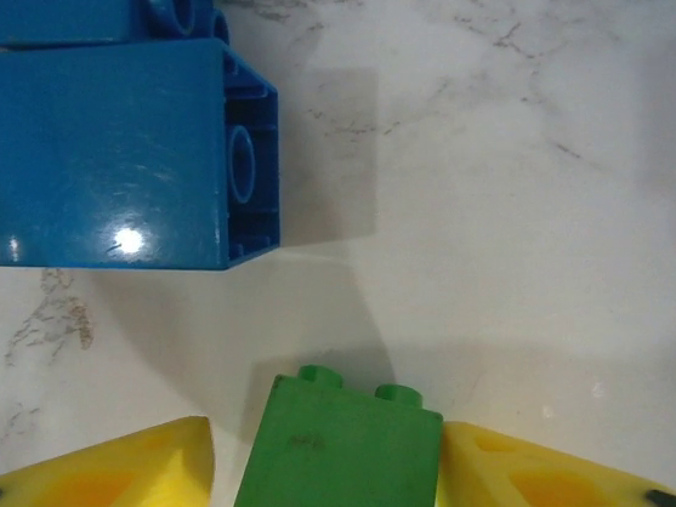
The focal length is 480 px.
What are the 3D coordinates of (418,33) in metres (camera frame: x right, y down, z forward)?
(0.015, -0.041, 0.089)

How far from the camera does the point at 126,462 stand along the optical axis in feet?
0.232

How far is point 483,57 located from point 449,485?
77mm

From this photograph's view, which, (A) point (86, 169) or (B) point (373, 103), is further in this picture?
(B) point (373, 103)

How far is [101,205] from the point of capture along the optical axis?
6.7cm

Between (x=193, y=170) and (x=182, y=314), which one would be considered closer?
(x=193, y=170)

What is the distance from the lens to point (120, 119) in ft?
0.215

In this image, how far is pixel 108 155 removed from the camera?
0.066 meters

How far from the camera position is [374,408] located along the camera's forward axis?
0.086m

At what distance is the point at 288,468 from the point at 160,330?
0.139 feet

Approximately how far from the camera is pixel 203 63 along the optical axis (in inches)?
2.50

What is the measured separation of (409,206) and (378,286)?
0.67 inches

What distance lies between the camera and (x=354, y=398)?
87mm

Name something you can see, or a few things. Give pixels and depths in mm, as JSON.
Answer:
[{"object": "glossy blue lego", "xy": [114, 148], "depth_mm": 66}, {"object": "studded green lego", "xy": [340, 488], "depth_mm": 80}, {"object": "marble counter", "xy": [516, 210], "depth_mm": 91}]

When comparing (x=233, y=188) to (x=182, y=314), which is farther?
(x=182, y=314)

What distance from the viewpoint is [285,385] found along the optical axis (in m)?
0.088

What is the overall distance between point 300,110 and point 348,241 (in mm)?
27

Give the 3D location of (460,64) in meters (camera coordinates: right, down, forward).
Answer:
(0.023, -0.035, 0.089)
